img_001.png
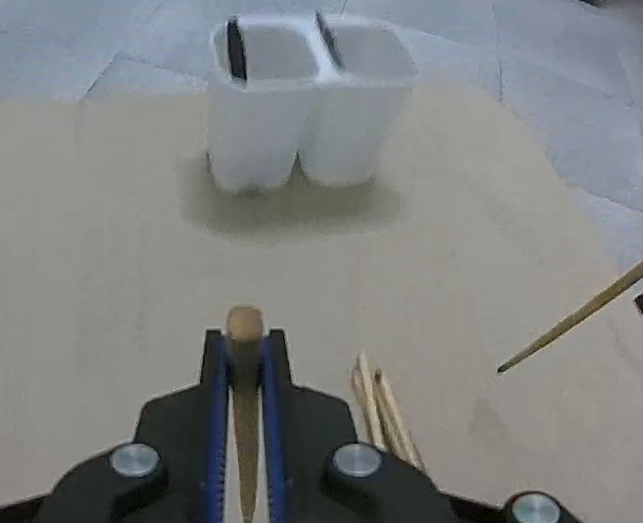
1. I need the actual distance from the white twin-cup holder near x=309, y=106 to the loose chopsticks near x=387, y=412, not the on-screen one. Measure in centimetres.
21.7 cm
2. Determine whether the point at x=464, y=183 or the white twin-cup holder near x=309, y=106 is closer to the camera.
The white twin-cup holder near x=309, y=106
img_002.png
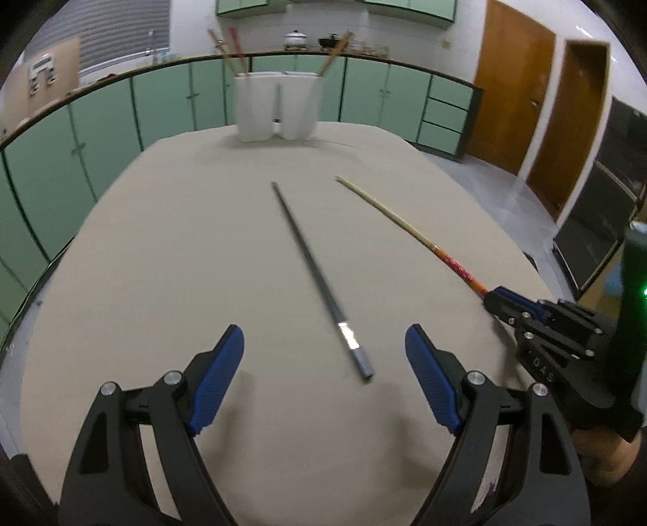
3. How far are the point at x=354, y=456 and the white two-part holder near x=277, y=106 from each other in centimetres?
46.0 cm
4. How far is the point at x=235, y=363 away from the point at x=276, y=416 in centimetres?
4.2 cm
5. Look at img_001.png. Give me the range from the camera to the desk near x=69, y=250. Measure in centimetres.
40.5 cm
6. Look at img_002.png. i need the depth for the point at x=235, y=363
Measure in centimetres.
10.3 cm
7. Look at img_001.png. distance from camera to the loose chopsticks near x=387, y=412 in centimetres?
38.4 cm
